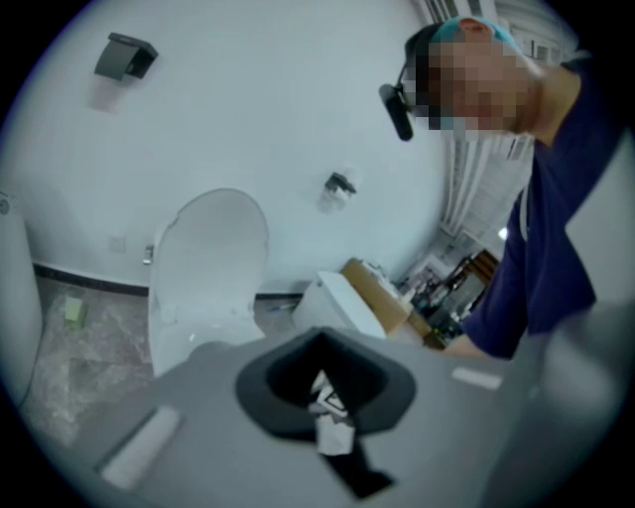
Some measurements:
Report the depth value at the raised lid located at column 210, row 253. 381 millimetres.
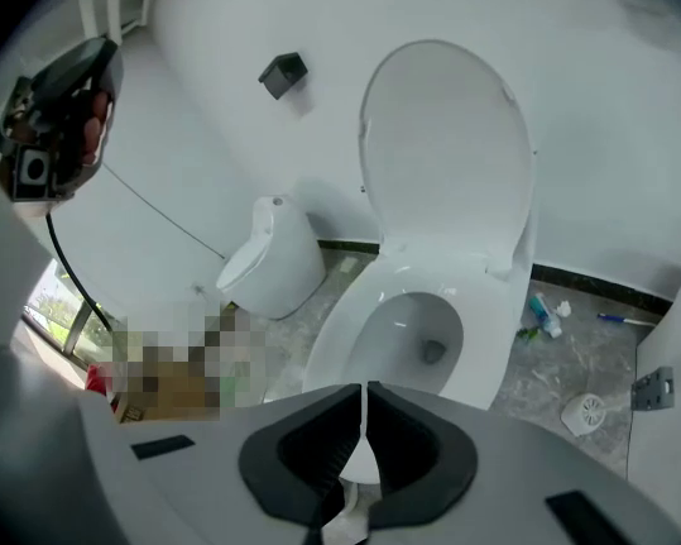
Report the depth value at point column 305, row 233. 1076 millimetres.
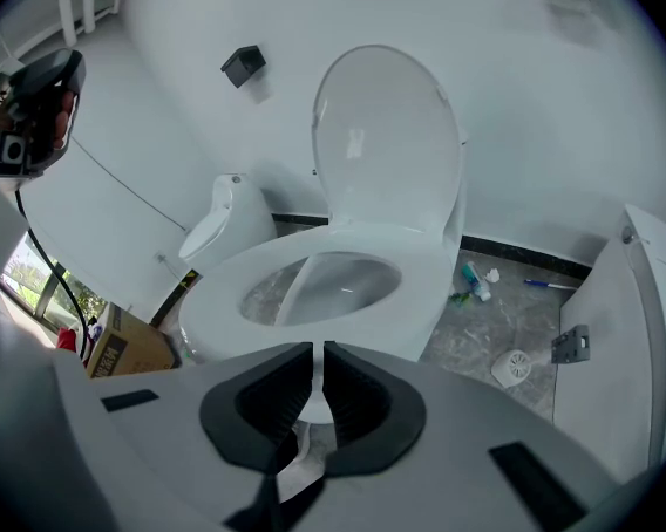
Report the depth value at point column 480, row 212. 592 millimetres.
